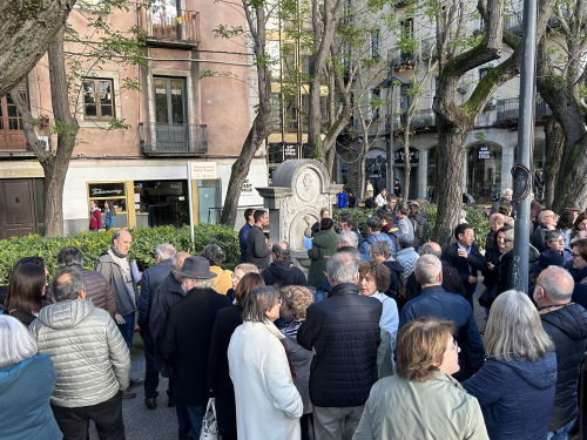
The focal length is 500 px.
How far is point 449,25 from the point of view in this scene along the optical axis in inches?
558

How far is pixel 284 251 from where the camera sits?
5.79 m

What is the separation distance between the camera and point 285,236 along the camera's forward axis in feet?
34.5

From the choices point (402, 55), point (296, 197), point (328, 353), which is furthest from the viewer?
point (402, 55)

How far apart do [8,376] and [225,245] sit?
24.4 feet

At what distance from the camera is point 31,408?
3094 mm

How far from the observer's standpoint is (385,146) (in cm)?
3426

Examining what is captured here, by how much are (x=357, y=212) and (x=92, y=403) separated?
10939 millimetres

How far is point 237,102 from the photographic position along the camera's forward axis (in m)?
22.6

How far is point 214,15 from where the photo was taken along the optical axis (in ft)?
70.7

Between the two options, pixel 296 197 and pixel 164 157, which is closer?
pixel 296 197

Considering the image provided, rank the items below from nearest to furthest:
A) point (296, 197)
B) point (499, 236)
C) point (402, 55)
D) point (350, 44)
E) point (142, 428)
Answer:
point (142, 428), point (499, 236), point (296, 197), point (350, 44), point (402, 55)

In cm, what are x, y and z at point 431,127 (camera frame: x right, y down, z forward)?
(843, -566, 3048)

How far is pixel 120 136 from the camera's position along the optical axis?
20634 mm

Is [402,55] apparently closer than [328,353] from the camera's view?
No

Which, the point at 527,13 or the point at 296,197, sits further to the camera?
the point at 296,197

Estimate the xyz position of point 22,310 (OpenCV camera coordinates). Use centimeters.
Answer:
(-209, 70, 397)

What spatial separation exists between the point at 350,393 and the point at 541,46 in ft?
32.7

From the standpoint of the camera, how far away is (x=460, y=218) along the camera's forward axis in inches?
406

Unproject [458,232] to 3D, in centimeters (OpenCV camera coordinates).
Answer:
(205, 16, 614)

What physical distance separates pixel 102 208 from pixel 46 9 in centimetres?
1862

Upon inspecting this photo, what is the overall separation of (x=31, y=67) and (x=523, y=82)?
15.3 ft

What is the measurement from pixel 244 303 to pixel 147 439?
7.27 ft
